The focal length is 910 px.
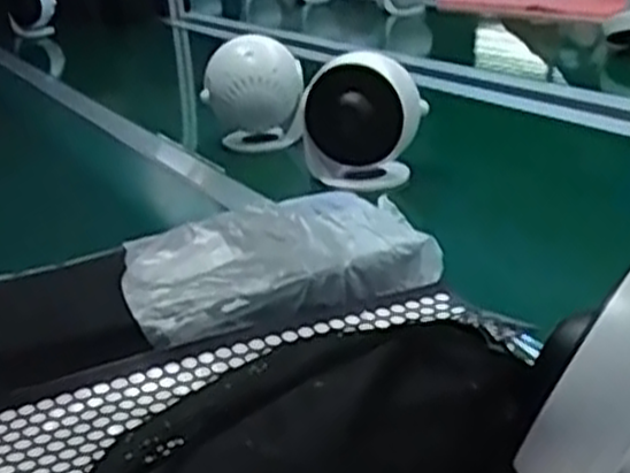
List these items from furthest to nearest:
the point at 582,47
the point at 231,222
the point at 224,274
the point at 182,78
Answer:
1. the point at 182,78
2. the point at 582,47
3. the point at 231,222
4. the point at 224,274

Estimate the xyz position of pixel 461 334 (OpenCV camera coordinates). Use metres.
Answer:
(0.069, 0.046, 0.434)

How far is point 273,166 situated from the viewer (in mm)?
1116

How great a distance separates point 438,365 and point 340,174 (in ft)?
1.774

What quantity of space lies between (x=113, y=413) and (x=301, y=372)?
7.44 inches

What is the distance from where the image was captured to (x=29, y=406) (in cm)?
54.0

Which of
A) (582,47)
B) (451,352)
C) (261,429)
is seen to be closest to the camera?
(261,429)

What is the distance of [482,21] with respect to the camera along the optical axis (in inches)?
81.99

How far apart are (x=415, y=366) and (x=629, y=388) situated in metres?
0.097

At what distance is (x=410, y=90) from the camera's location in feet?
2.987

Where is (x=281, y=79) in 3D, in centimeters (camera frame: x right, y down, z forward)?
(-3.8, -17.7, 103.3)

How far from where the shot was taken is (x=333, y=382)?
40.2cm

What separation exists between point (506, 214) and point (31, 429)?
685 millimetres

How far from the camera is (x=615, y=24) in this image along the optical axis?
1.386 m

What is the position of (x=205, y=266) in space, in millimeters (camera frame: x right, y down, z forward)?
(-77, 21, 638)

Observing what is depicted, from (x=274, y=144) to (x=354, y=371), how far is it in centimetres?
71.4

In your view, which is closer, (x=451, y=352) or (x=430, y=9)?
(x=451, y=352)

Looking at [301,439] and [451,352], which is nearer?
[301,439]

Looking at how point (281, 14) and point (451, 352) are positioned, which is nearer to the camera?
point (451, 352)

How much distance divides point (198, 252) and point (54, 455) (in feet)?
0.642

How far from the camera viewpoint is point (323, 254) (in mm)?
637

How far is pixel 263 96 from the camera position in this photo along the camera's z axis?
3.400 feet

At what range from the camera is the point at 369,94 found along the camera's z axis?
0.892m
